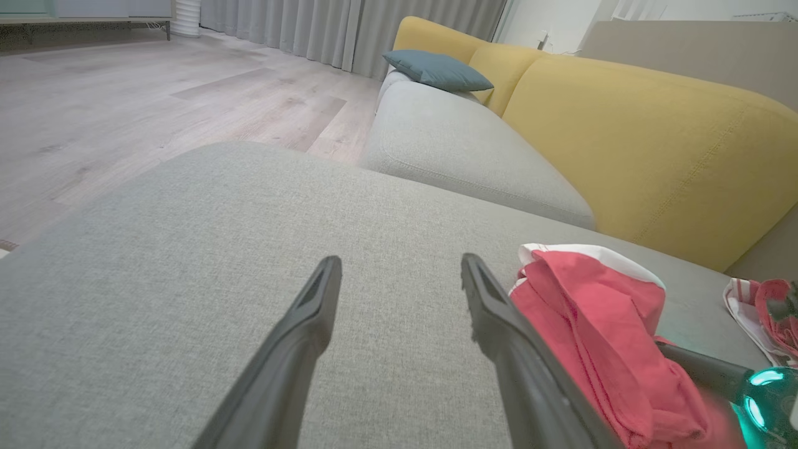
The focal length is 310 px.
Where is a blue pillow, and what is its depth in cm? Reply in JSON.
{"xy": [433, 69], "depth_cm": 157.0}
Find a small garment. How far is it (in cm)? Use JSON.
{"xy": [588, 297], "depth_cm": 22.6}
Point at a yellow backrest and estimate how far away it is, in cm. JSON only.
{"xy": [671, 145], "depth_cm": 61.9}
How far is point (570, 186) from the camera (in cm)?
78.0
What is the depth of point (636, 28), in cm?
120.9
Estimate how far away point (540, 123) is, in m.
1.171
